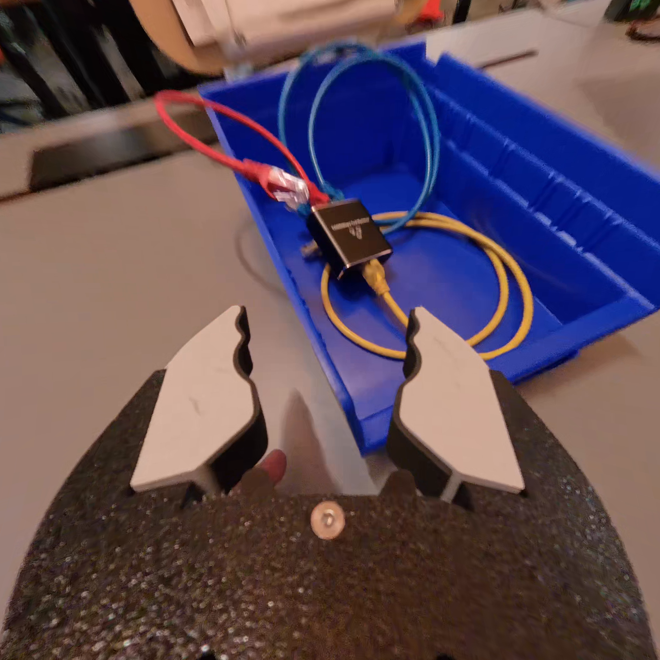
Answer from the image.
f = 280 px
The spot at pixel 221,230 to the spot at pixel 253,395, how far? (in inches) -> 10.4 in.
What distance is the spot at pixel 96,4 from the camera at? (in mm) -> 1043 mm.
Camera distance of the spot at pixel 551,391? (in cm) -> 19.9 cm.
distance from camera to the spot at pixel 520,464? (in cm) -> 6.2 cm.
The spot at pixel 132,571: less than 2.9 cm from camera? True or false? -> False.
